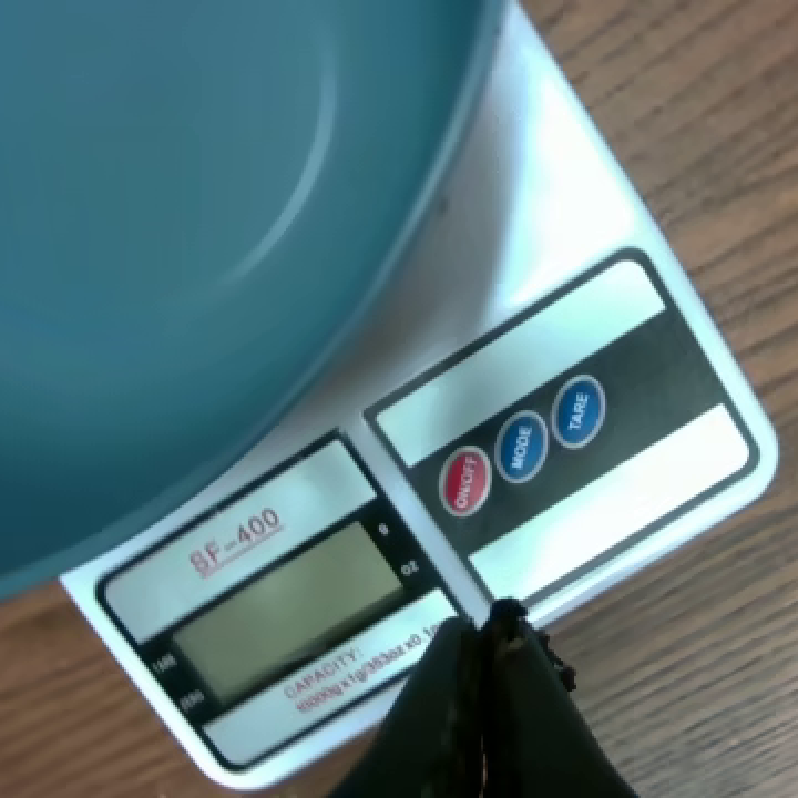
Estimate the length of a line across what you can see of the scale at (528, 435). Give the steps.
True span ≈ 15.1 cm
Opposite edges: (76, 600), (661, 235)
Apparent span = sqrt((661 - 76)^2 + (600 - 235)^2) = 690 px
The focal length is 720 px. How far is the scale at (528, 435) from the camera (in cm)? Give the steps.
Depth = focal length * true span / apparent span = 720 * 15.1 / 690 = 15.8 cm
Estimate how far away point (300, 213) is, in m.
0.13
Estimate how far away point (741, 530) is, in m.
0.17
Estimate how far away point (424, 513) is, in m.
0.16
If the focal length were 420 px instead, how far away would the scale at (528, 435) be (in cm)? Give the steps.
Depth = focal length * true span / apparent span = 420 * 15.1 / 690 = 9.2 cm
